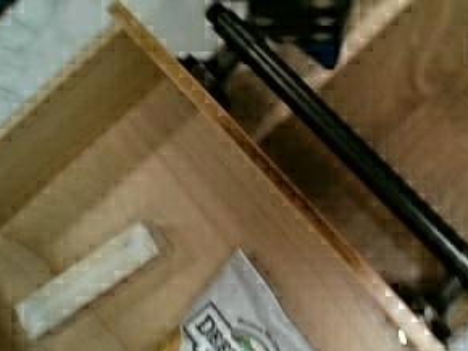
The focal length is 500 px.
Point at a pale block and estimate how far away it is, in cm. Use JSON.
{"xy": [84, 279], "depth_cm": 38.0}
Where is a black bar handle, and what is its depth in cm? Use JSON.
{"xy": [363, 161], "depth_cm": 34.3}
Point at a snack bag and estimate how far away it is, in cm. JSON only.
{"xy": [242, 345], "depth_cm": 35.8}
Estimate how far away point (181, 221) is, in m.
0.411
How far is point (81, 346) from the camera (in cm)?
40.1
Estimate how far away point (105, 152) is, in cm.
43.1
